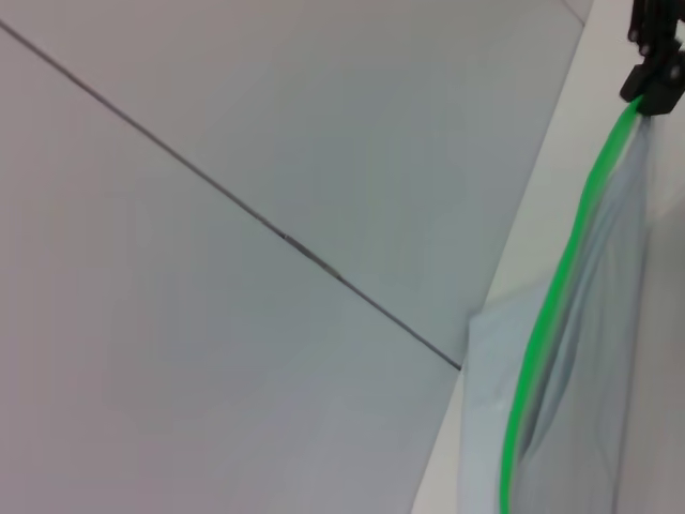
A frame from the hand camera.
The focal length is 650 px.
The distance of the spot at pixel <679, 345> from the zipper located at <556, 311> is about ten centimetres.
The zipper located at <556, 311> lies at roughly forty-two centimetres from the camera.
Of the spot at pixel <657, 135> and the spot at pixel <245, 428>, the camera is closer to the spot at pixel <245, 428>.
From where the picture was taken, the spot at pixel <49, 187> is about thirty-five centimetres away.
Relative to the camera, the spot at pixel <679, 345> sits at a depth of thirty-three centimetres.
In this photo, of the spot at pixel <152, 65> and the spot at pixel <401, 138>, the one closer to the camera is the spot at pixel <152, 65>.
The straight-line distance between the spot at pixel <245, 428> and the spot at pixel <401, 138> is twenty-five centimetres.
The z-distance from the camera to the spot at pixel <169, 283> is thirty-seven centimetres.
